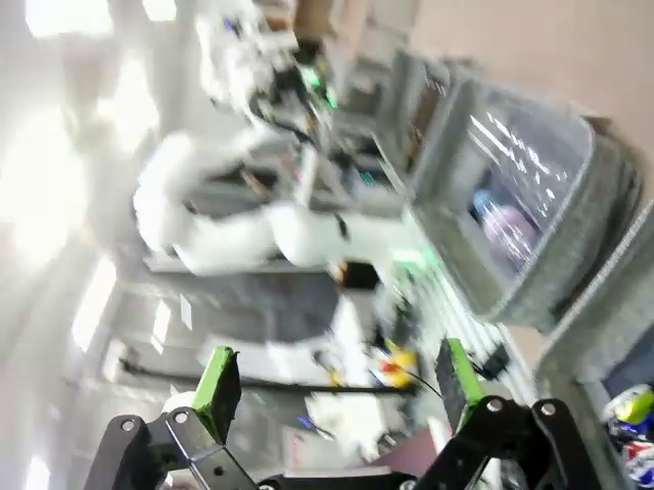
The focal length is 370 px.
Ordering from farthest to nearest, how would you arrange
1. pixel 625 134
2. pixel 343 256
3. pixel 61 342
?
pixel 61 342
pixel 343 256
pixel 625 134

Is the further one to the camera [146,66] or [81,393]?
[146,66]

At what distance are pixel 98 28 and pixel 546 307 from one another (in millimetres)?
3115

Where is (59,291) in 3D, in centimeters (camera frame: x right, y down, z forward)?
(-195.7, 29.7, 222.2)

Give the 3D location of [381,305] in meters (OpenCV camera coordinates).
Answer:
(0.169, 0.169, 1.129)

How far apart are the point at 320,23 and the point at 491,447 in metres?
2.568

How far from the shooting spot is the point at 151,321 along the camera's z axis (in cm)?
308.0

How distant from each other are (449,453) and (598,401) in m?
0.324

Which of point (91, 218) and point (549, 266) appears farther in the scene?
point (91, 218)

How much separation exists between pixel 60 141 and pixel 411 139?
2.392 m

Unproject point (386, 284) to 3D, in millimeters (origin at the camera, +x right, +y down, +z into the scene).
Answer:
(164, 91, 1006)

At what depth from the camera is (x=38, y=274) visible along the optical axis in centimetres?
193.0

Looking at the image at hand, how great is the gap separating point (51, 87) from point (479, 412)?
104.72 inches

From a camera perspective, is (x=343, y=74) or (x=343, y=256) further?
(x=343, y=74)

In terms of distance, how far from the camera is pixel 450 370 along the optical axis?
120 millimetres

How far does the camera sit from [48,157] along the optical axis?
1.893 m

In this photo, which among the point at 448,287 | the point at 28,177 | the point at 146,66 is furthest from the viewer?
the point at 146,66

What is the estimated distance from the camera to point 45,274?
2018 millimetres

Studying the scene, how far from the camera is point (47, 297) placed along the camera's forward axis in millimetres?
2059

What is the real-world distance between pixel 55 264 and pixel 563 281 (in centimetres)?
283.5

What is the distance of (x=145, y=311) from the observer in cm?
310.4

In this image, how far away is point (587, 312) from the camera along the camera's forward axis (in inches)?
10.29

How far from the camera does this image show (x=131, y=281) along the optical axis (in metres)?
3.281
